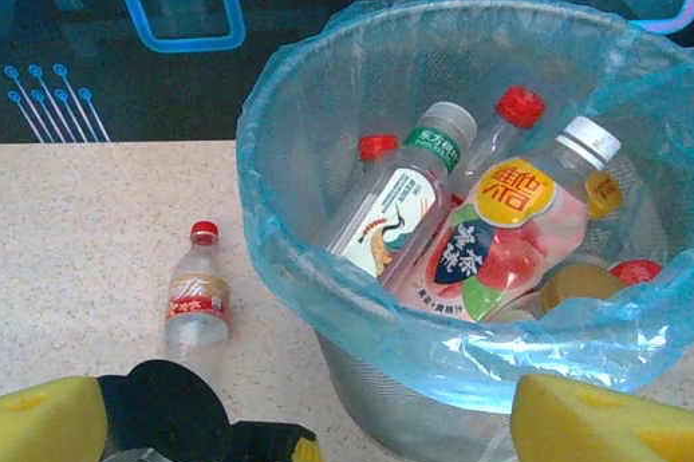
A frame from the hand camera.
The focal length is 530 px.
<question>If this image were rotated 180 degrees, on which side of the red cap at <521, 107> would the bottle at <399, 196> be, left or right?</question>
<answer>right</answer>
<question>Does the right side of the frame lie nearer to the red cap at <521, 107> than the left side does?</question>
<answer>yes</answer>
